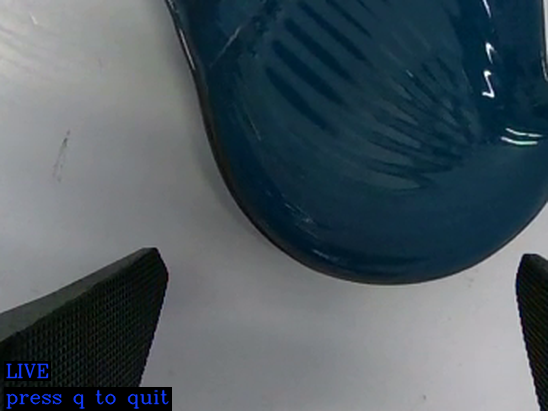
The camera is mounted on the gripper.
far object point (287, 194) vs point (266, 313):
Point (266, 313)
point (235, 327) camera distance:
23.7 centimeters
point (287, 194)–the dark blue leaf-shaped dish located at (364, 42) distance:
6.6 centimeters
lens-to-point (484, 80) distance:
24.5 centimeters
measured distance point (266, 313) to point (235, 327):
1.3 centimeters
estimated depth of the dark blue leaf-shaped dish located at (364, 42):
22.6 centimeters
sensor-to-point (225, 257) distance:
23.1 centimeters
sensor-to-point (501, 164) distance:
24.8 centimeters
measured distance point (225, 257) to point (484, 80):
12.6 centimeters
